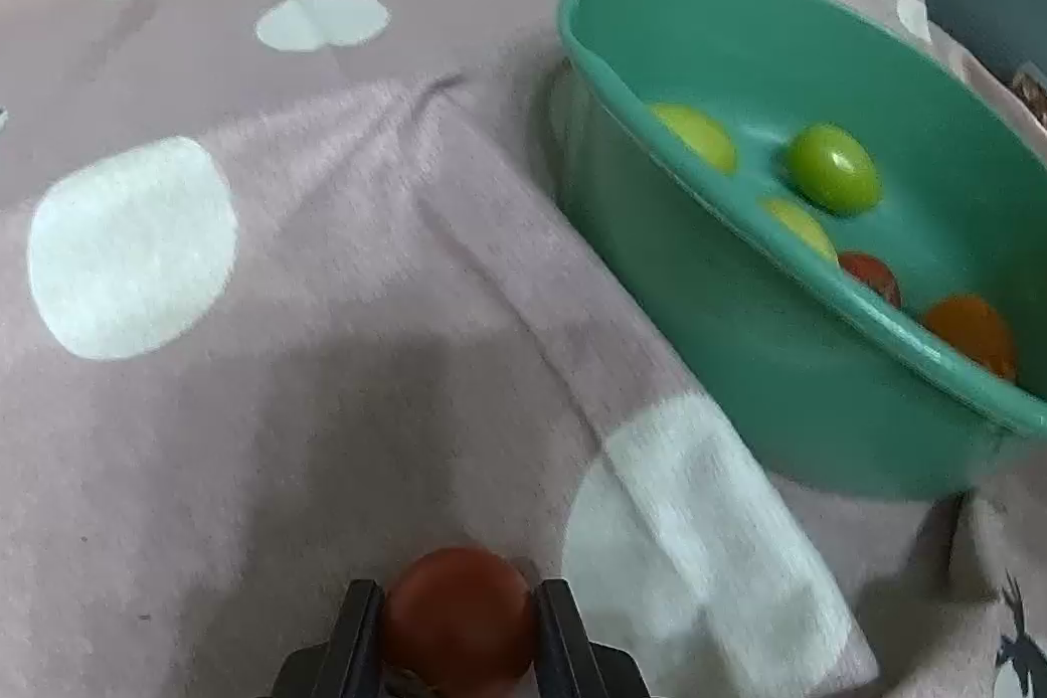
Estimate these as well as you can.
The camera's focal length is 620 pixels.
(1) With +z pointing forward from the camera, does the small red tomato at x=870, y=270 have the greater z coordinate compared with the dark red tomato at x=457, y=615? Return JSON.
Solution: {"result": "yes"}
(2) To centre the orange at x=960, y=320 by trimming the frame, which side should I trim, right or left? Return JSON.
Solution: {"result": "left"}
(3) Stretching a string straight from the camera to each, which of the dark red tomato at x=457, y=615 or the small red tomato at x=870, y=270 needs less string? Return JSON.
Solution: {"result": "the dark red tomato"}
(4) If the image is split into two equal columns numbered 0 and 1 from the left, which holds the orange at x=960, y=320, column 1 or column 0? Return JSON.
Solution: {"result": "column 1"}
